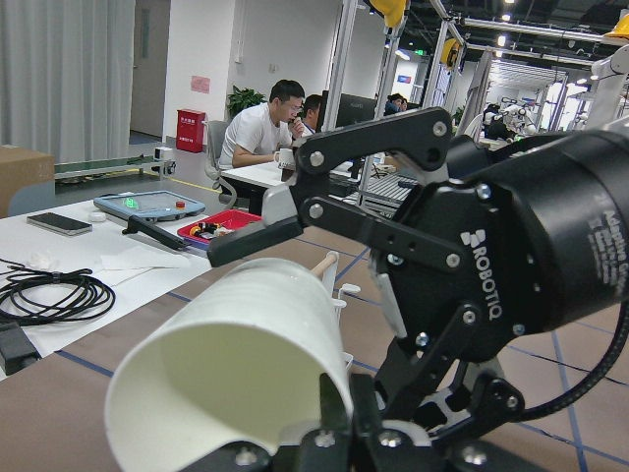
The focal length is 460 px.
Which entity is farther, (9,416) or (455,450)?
(9,416)

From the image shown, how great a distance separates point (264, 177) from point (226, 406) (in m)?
2.311

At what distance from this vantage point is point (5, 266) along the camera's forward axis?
1006mm

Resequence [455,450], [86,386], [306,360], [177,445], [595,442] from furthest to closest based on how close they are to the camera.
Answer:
[595,442] > [86,386] > [306,360] > [177,445] > [455,450]

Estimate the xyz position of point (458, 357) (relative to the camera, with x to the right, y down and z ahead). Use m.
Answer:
(0.060, 0.051, 0.194)

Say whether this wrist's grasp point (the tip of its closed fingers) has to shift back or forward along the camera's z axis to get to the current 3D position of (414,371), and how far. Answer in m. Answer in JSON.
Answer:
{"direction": "forward", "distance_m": 0.029}

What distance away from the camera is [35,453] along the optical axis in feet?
1.593

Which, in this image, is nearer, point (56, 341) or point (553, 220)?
point (553, 220)

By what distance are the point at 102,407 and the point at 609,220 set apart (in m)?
0.588

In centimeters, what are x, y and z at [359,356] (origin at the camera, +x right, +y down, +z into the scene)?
(7.2, 20.1, 77.2)

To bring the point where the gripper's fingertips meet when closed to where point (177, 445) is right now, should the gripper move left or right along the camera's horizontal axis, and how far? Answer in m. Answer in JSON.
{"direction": "left", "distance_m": 0.062}

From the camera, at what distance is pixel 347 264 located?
3.818 feet

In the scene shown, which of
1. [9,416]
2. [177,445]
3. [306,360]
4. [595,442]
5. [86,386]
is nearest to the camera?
[177,445]

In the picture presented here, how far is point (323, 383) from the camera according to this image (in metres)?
0.150

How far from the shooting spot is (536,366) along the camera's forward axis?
84.1 centimetres

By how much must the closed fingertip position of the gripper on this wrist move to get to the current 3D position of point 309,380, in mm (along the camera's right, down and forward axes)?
(-16, 1, 28)

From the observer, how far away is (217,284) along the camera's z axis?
17.9 cm

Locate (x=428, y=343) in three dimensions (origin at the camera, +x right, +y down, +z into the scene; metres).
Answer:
(0.046, 0.044, 0.190)

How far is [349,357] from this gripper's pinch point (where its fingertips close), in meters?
0.615

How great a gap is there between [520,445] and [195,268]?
32.20 inches

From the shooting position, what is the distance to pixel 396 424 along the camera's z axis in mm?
136

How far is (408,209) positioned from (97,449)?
0.490 metres

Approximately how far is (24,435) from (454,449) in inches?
22.13

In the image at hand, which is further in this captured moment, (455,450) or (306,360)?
(306,360)

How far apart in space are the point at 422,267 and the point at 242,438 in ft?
0.320

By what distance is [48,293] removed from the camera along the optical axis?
92.5cm

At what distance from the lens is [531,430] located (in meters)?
0.667
